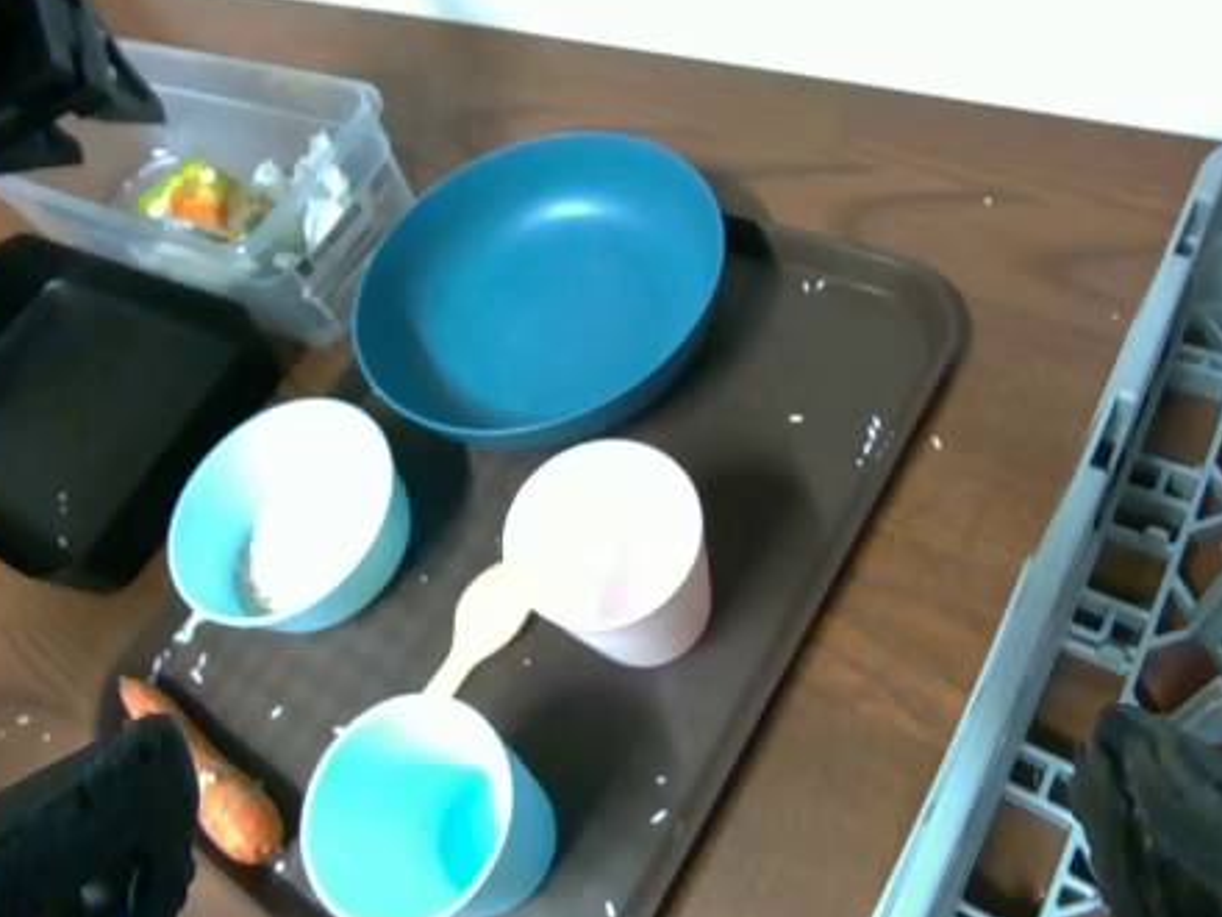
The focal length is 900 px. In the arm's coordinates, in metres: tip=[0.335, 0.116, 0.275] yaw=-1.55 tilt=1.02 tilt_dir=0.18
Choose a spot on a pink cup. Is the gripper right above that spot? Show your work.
Pink cup: pixel (606, 551)
Where the gripper would land: below the image
Offset right in the image ≈ -0.061 m
Offset up in the image ≈ 0.138 m
Image right, in the arm's axes = (cos(yaw), sin(yaw)) = (cos(-1.55), sin(-1.55)) = (0.021, -1.000)
Image up, in the arm's axes = (-sin(yaw), cos(yaw)) = (1.000, 0.021)
Move = offset right × image right + offset up × image up = -0.061 × (0.021, -1.000) + 0.138 × (1.000, 0.021) = (0.137, 0.064) m
Target = tip + move = (0.335, 0.116) + (0.137, 0.064) = (0.472, 0.180) m
Length of the move = √(0.137² + 0.064²) = 0.151 m
Lined up (within 0.02 m)? 0.151 ≥ 0.02, so no
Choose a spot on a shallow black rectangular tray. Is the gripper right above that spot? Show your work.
Shallow black rectangular tray: pixel (784, 420)
Where the gripper would land: below the image
Offset right in the image ≈ 0.010 m
Offset up in the image ≈ 0.231 m
Image right, in the arm's axes = (cos(yaw), sin(yaw)) = (cos(-1.55), sin(-1.55)) = (0.021, -1.000)
Image up, in the arm's axes = (-sin(yaw), cos(yaw)) = (1.000, 0.021)
Move = offset right × image right + offset up × image up = 0.010 × (0.021, -1.000) + 0.231 × (1.000, 0.021) = (0.231, -0.005) m
Target = tip + move = (0.335, 0.116) + (0.231, -0.005) = (0.566, 0.111) m
Length of the move = √(0.231² + (-0.005)²) = 0.231 m
Lined up (within 0.02 m)? 0.231 ≥ 0.02, so no
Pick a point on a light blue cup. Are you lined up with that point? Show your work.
Light blue cup: pixel (304, 459)
Where the gripper would land: below the image
Offset right in the image ≈ -0.240 m
Offset up in the image ≈ 0.235 m
Image right, in the arm's axes = (cos(yaw), sin(yaw)) = (cos(-1.55), sin(-1.55)) = (0.021, -1.000)
Image up, in the arm's axes = (-sin(yaw), cos(yaw)) = (1.000, 0.021)
Move = offset right × image right + offset up × image up = -0.240 × (0.021, -1.000) + 0.235 × (1.000, 0.021) = (0.230, 0.245) m
Target = tip + move = (0.335, 0.116) + (0.230, 0.245) = (0.565, 0.361) m
Length of the move = √(0.230² + 0.245²) = 0.336 m
Lined up (within 0.02 m)? 0.336 ≥ 0.02, so no
